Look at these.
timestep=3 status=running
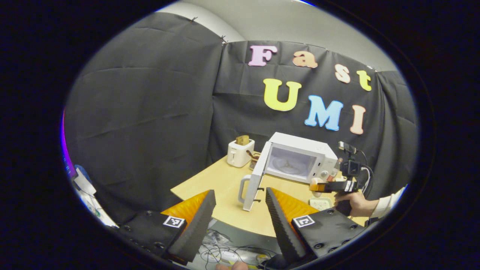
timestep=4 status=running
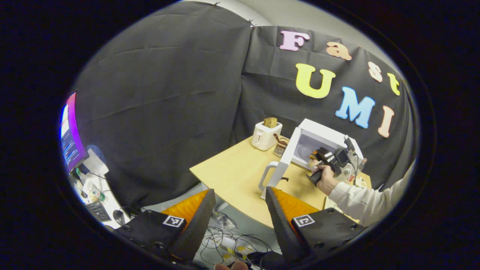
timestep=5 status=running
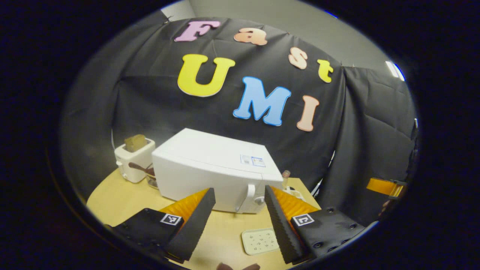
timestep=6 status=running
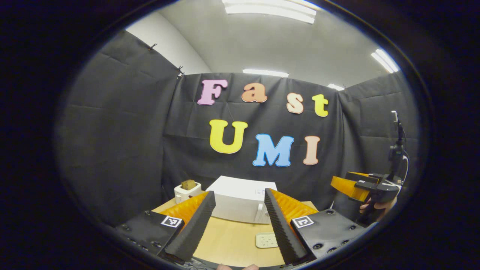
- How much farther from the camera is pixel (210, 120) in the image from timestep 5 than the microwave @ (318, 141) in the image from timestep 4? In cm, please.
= 21.4
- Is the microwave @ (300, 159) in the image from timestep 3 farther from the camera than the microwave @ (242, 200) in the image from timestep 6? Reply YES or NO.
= YES
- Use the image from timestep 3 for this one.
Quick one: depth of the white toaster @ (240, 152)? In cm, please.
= 79.8
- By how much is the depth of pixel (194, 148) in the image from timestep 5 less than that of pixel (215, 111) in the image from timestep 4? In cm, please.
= 59.3
